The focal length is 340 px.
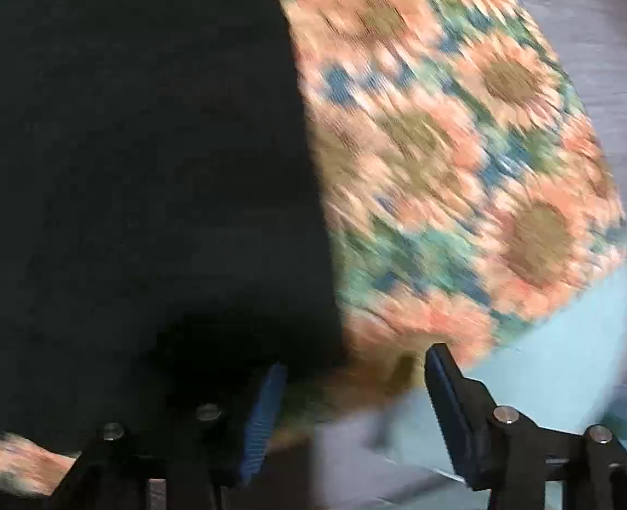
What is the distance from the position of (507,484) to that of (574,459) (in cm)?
2.4

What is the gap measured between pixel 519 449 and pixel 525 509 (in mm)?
18

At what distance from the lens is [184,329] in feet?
0.412

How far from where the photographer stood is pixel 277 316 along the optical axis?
130 mm

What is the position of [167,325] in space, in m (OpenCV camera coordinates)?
(-0.059, 0.028, 0.125)

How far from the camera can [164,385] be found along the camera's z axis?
0.121m

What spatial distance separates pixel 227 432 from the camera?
0.070 metres

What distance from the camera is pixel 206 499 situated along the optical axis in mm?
46

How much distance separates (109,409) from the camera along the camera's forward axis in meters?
0.121

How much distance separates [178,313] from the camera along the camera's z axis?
0.126 m

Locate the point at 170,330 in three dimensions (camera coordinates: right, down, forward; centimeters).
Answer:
(-5.8, 3.0, 12.5)

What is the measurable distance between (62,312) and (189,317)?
0.211 ft

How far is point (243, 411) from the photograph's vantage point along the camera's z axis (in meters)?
0.078

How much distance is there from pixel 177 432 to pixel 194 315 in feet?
0.207

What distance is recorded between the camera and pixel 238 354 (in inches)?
5.00

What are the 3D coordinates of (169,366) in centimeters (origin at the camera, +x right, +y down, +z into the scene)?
(-5.9, 4.5, 12.2)

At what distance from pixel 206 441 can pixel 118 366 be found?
81 mm

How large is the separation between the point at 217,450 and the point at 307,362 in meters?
0.071
